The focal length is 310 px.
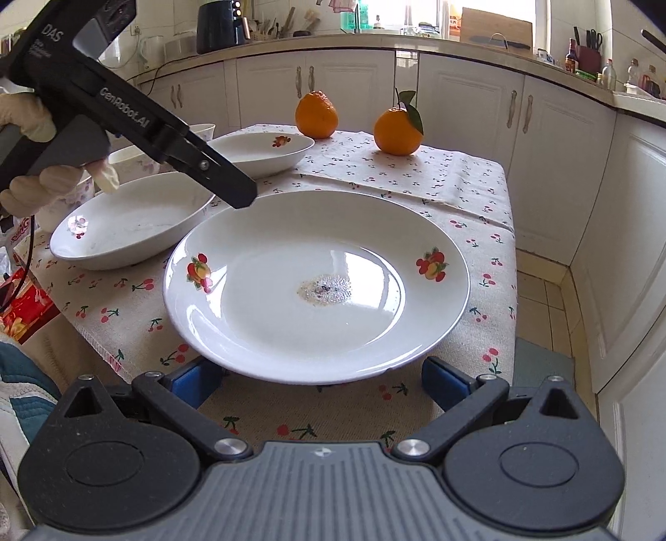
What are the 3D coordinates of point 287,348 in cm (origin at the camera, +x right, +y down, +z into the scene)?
(-1.7, 3.1, 14.9)

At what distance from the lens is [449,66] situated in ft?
2.647

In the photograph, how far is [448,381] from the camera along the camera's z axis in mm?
104

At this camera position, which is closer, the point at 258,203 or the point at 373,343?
the point at 373,343

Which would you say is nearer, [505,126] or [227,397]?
[227,397]

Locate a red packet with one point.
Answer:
(21, 308)

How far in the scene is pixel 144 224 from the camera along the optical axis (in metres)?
0.275

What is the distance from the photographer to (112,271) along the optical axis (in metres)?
0.220

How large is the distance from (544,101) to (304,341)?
114.1 cm

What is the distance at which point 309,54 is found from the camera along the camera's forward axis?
992 mm

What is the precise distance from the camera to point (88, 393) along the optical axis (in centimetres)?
6.8

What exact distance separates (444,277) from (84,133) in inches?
9.30

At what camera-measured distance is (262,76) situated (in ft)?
3.724

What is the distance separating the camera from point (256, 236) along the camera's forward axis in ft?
0.757

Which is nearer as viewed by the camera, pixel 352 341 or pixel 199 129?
pixel 352 341

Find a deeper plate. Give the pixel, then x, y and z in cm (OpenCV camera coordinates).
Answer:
[129,225], at (-20.0, -6.3, 27.4)

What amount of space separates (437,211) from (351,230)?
0.406ft

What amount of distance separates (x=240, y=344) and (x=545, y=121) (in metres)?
1.166

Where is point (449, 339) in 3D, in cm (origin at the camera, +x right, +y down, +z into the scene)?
(7.4, 3.2, 16.9)
